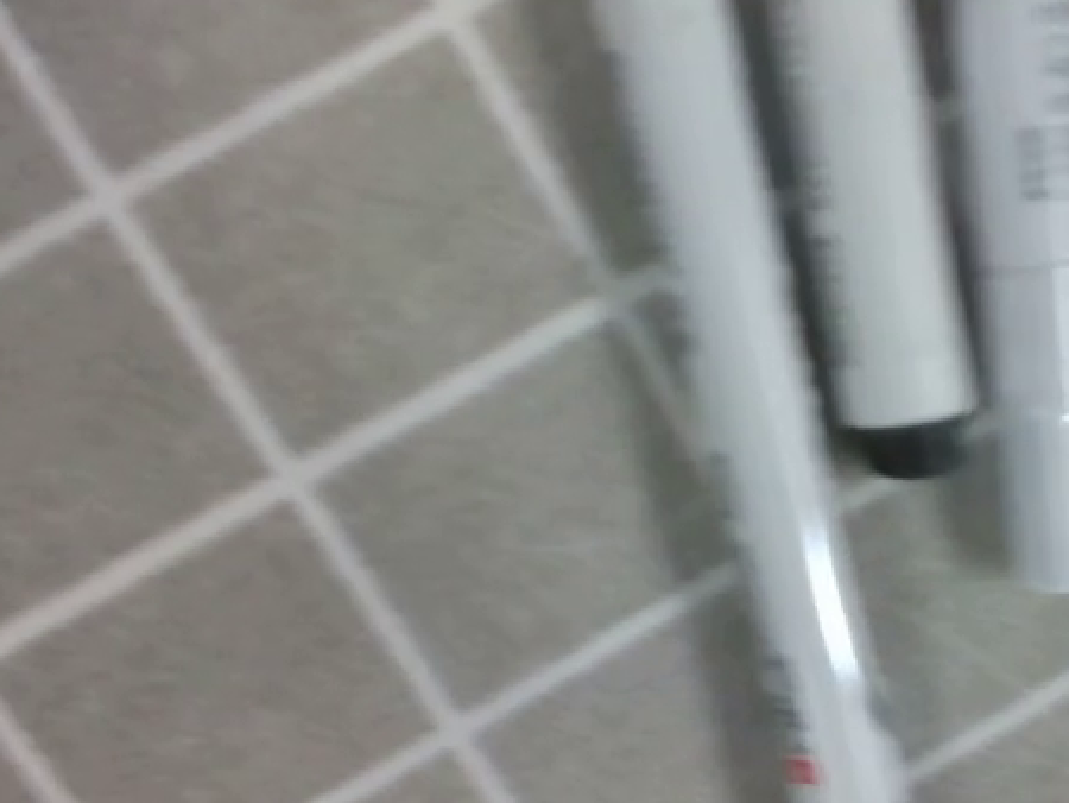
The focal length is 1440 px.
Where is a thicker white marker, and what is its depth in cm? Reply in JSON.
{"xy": [858, 191], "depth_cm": 17.0}
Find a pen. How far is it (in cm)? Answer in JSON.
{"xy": [756, 476], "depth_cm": 17.7}
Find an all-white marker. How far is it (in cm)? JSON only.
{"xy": [1029, 262], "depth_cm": 17.6}
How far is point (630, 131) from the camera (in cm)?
17.9
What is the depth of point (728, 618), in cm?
19.2
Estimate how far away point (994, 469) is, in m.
0.193
